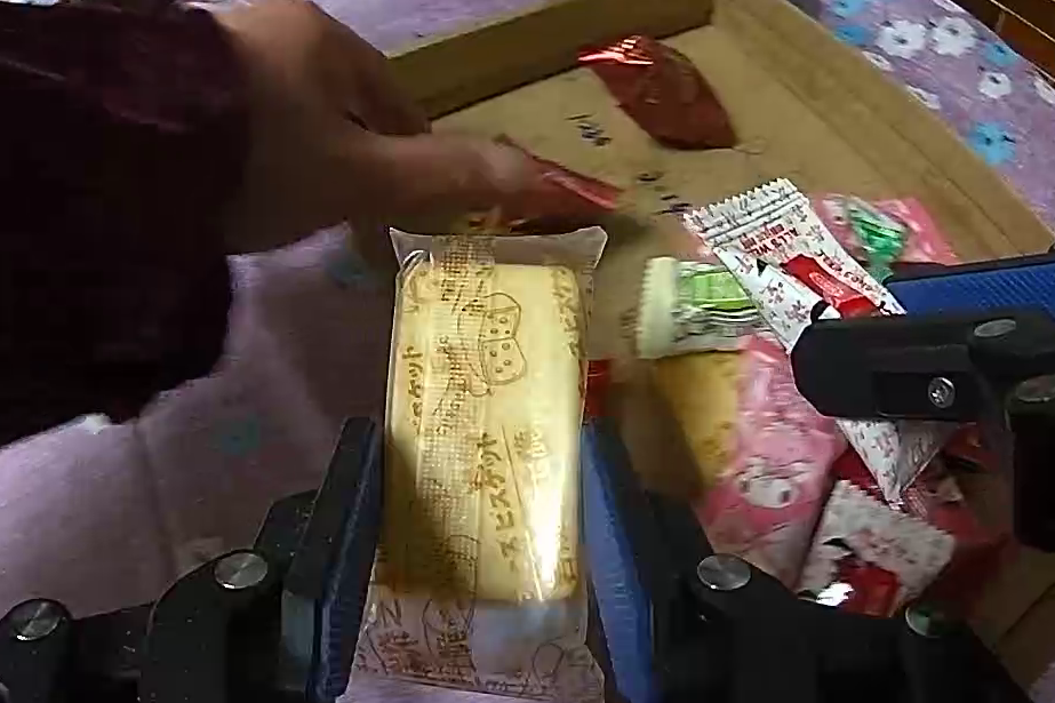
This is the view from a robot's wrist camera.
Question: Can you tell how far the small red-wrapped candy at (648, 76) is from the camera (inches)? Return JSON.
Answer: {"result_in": 10.3}

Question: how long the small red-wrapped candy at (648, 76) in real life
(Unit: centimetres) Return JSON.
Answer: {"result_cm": 5.9}

